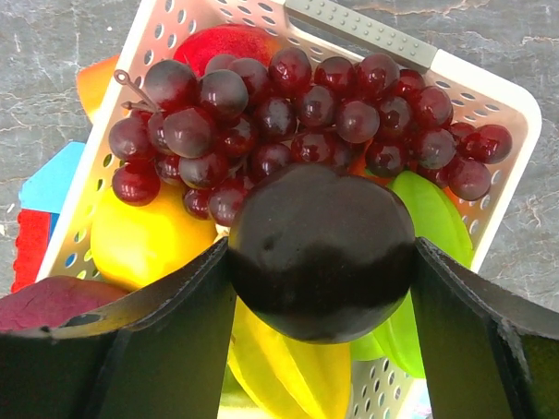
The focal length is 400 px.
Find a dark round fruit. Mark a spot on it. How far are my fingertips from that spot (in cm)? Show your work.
Where the fingertips would meet: at (324, 243), depth ≈ 15.0 cm
Dark round fruit: at (323, 225), depth ≈ 11.6 cm
Forward = object depth - fingertip depth = 11.6 - 15.0 = -3.4 cm
Right of the fingertips ≈ 0.0 cm
Down from the fingertips ≈ -0.9 cm
Total distance = √(forward² + right² + down²) = √((-3.4)² + 0.0² + (-0.9)²) = 3.5 cm
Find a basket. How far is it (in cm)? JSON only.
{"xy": [354, 26], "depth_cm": 19.6}
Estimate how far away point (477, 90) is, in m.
0.20
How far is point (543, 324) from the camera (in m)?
0.07
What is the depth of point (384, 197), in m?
0.13
